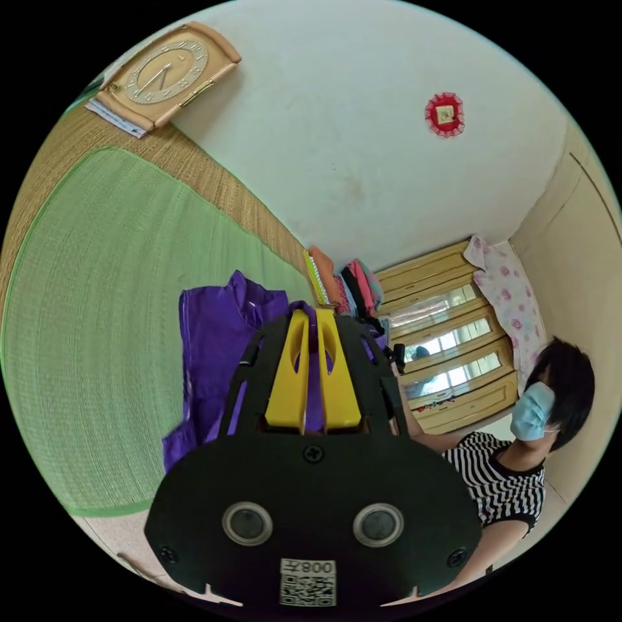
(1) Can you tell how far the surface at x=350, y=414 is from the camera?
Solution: Approximately 6 centimeters
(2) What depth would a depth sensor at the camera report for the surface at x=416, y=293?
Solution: Approximately 158 centimeters
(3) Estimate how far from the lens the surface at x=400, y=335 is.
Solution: Approximately 161 centimeters
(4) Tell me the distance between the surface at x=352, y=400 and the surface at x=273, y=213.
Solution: Approximately 97 centimeters
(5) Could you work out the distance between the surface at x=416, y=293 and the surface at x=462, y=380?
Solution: Approximately 98 centimeters
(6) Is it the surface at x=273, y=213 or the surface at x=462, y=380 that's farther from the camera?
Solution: The surface at x=462, y=380
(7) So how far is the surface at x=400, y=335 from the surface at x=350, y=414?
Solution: Approximately 176 centimeters
